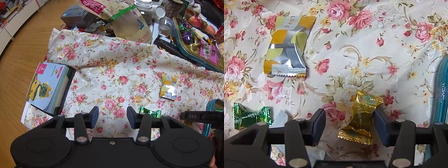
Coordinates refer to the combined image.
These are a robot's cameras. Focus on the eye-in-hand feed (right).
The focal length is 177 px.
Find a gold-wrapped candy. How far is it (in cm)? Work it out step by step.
Location: (362, 118)
Opposite edges: (354, 142), (370, 95)
Size in pixels = √((370 - 354)² + (142 - 95)²) = 50 px
Physical size ≈ 4.9 cm
Distance = focal length × physical size / size in pixels = 177 × 4.9 / 50 = 17.3 cm
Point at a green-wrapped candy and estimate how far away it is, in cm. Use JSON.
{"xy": [252, 117], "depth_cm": 17.2}
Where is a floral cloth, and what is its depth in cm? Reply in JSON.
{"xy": [370, 28], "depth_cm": 19.1}
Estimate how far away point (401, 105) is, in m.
0.175
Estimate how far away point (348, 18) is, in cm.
19.4
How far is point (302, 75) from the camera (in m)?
0.175
